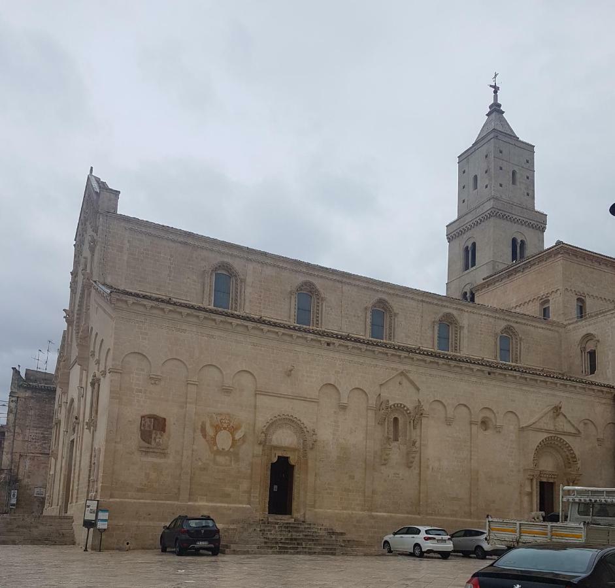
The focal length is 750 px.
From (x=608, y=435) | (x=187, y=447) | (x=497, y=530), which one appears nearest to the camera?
(x=497, y=530)

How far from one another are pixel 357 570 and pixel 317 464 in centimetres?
1172

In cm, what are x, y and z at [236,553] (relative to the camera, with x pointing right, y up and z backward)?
(-257, -946, -2722)

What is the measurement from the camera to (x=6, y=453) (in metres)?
55.2

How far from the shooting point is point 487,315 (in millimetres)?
44875

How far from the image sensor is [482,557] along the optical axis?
30750 millimetres

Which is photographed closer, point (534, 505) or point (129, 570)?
point (129, 570)

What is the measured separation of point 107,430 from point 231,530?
637 centimetres

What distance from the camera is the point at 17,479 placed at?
5466 centimetres

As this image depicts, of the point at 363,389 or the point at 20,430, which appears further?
the point at 20,430

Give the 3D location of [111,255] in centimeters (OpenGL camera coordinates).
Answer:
(-898, 178, -3422)

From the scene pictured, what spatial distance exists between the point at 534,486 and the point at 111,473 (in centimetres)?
2254

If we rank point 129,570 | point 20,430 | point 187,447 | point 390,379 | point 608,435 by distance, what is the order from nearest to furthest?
point 129,570, point 187,447, point 390,379, point 608,435, point 20,430

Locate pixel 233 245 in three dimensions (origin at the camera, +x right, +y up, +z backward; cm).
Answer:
(-370, 241, -3747)

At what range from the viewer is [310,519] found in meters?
32.4

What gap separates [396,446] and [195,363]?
11.0 meters

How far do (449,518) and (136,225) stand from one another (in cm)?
2059

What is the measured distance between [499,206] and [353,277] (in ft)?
79.0

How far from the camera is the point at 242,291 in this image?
37.3m

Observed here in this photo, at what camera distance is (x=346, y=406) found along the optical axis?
3488cm

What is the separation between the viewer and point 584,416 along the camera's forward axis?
4250 centimetres

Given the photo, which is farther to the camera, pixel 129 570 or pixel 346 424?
pixel 346 424

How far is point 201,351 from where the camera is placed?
31.8m
